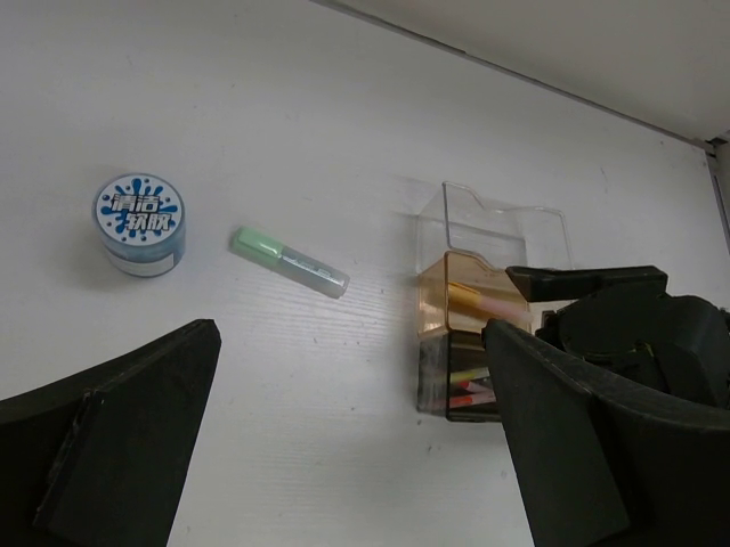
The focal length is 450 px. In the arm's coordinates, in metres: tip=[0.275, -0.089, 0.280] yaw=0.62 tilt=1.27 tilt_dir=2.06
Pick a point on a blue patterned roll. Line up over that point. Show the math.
Blue patterned roll: pixel (139, 222)
Going straight down, the gripper lands at: (249, 400)
Offset right in the image ~ -0.099 m
Offset up in the image ~ 0.118 m
Image right, in the arm's axes = (cos(yaw), sin(yaw)) = (cos(0.62), sin(0.62)) = (0.814, 0.581)
Image up, in the arm's axes = (-sin(yaw), cos(yaw)) = (-0.581, 0.814)
Move = offset right * image right + offset up * image up = -0.099 * (0.814, 0.581) + 0.118 * (-0.581, 0.814) = (-0.149, 0.039) m
Goal = tip + move = (0.275, -0.089) + (-0.149, 0.039) = (0.126, -0.050) m
Distance to move = sqrt((-0.149)**2 + 0.039**2) = 0.154 m
Lined up to begin with (within 0.02 m)? 0.154 >= 0.02, so no
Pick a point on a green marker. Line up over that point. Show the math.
Green marker: pixel (288, 262)
Going straight down, the gripper lands at: (249, 400)
Offset right in the image ~ 0.024 m
Offset up in the image ~ 0.127 m
Image right, in the arm's axes = (cos(yaw), sin(yaw)) = (cos(0.62), sin(0.62)) = (0.814, 0.581)
Image up, in the arm's axes = (-sin(yaw), cos(yaw)) = (-0.581, 0.814)
Move = offset right * image right + offset up * image up = 0.024 * (0.814, 0.581) + 0.127 * (-0.581, 0.814) = (-0.054, 0.117) m
Goal = tip + move = (0.275, -0.089) + (-0.054, 0.117) = (0.221, 0.028) m
Distance to move = sqrt((-0.054)**2 + 0.117**2) = 0.129 m
Lined up to begin with (within 0.02 m)? 0.129 >= 0.02, so no
